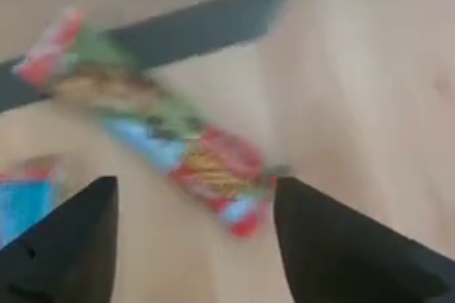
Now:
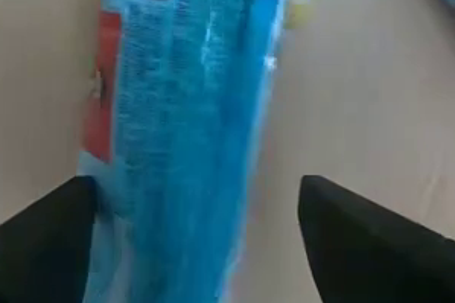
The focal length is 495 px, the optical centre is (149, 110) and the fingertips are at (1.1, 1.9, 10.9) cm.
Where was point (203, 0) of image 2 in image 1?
[24, 187]
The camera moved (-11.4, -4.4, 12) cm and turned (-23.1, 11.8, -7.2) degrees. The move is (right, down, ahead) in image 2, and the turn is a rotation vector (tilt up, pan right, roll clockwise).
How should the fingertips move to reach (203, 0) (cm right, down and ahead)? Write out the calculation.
In image 1: (24, 187)
Lens distortion: small
Corrected for the turn = (24, 187) rotated by (23.1, -11.8, 7.2) degrees = (-95, -44)
Parallax in x = -95 - 203 = -298 px
Pixels from centre = -95 - 149 = -244 px
Depth = (focal length × move right - pixels from centre × move ahead) / parallax = (495 × (-11.4) - (-244) × 12) / (-298) = (-5643 - (-2928)) / (-298) = -2715 / (-298) = 9.1 cm
Right of the camera = (x - centre x) × depth / focal length = (203 - 149) × 9.1 / 495 = 1.0 cm
Down from the camera = (y - centre y) × depth / focal length = (0 - 110) × 9.1 / 495 = -2.0 cm
From the fingertips = (right, down, depth) - fingertips = (1.0, -2.0, 9.1) - (1.1, 1.9, 10.9) = (-0.1, -3.9, -1.8) cm
Between the fingers? no
